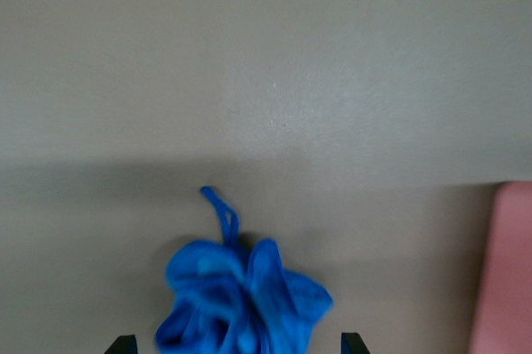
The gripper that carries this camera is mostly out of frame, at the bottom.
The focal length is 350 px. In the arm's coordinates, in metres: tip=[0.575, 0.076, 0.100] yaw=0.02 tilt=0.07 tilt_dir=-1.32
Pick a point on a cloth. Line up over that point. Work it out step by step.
Cloth: pixel (233, 338)
Where the gripper would land: (242, 296)
Gap right in the picture ≈ -0.006 m
Gap up in the picture ≈ -0.028 m
Picture right, in the arm's axes = (cos(yaw), sin(yaw)) = (cos(0.02), sin(0.02)) = (1.000, 0.020)
Picture up, in the arm's axes = (-sin(yaw), cos(yaw)) = (-0.020, 1.000)
Move = gap right × picture right + gap up × picture up = -0.006 × (1.000, 0.020) + (-0.028) × (-0.020, 1.000) = (-0.005, -0.028) m
Goal = tip + move = (0.575, 0.076) + (-0.005, -0.028) = (0.570, 0.048) m
Length of the move = √((-0.005)² + (-0.028)²) = 0.028 m
Lined up before the move (within 0.02 m)? 0.028 ≥ 0.02, so no
